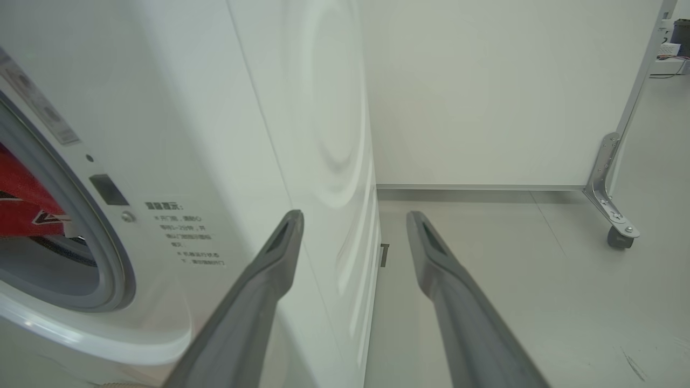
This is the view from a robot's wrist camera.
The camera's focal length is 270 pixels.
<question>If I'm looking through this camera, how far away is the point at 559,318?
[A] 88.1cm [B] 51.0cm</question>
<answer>B</answer>
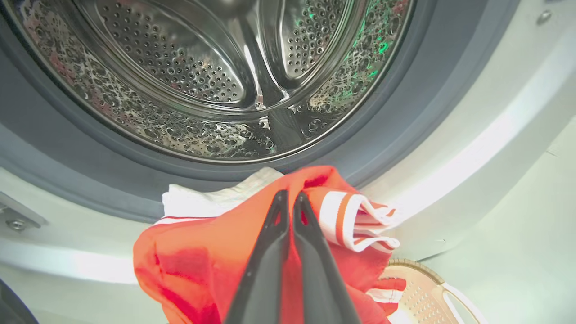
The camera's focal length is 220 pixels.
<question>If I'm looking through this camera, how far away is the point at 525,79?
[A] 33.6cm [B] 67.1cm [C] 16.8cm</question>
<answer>C</answer>
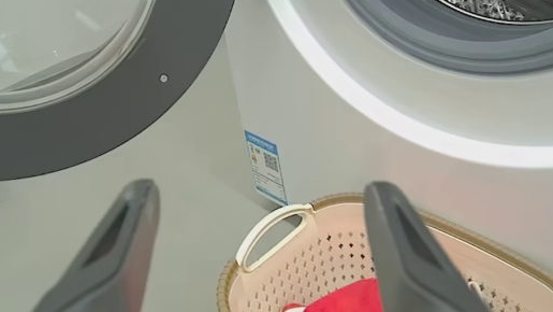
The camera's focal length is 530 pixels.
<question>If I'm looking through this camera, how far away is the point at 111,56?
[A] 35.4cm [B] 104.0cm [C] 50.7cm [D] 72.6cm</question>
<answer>C</answer>
